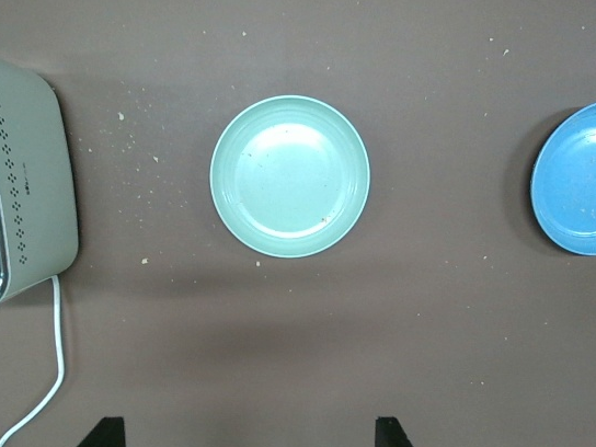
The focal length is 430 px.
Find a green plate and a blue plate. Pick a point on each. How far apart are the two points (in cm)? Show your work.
Green plate: pixel (290, 167), depth ≈ 54.2 cm
Blue plate: pixel (577, 186), depth ≈ 55.4 cm
Difference across the image ≈ 37.9 cm
Depth difference = 55.4 - 54.2 = 1.2 cm
Distance = √(difference across the image² + depth difference²) = √(37.9² + 1.2²) = 37.9 cm
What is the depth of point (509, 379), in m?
0.63
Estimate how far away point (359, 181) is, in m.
0.54
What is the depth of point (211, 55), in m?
0.51
